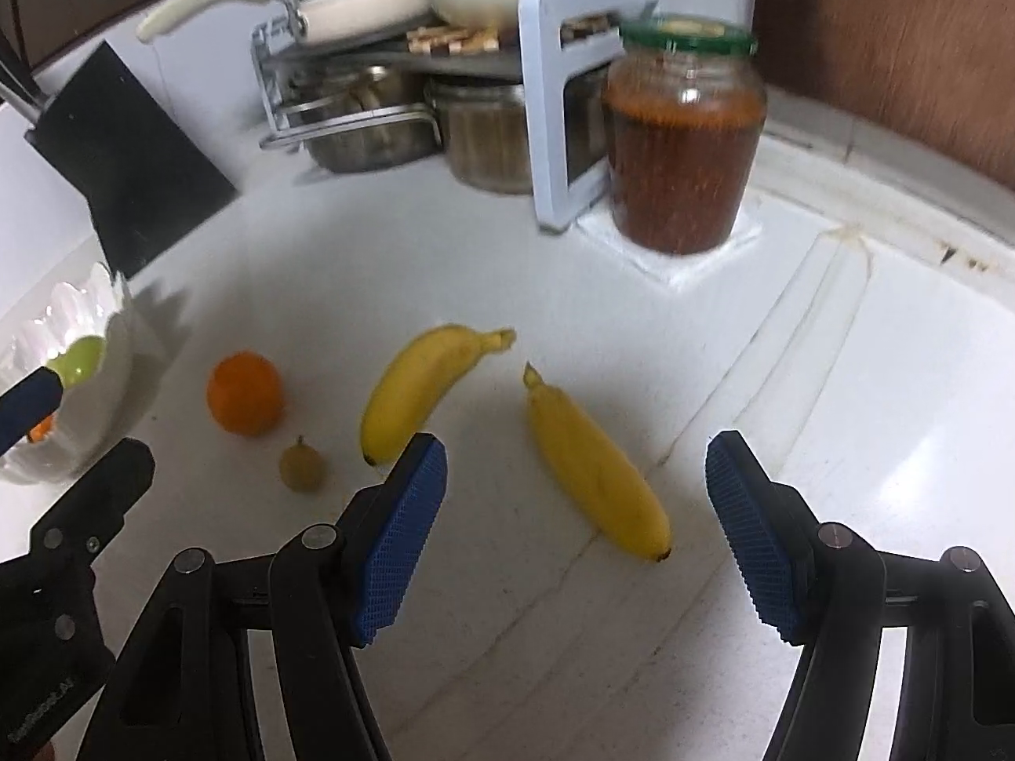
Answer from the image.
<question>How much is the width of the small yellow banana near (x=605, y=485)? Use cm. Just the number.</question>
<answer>2.7</answer>
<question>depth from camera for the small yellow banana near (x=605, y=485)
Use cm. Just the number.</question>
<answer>17.9</answer>
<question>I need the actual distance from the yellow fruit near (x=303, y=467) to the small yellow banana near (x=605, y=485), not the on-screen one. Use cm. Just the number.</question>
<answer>13.9</answer>
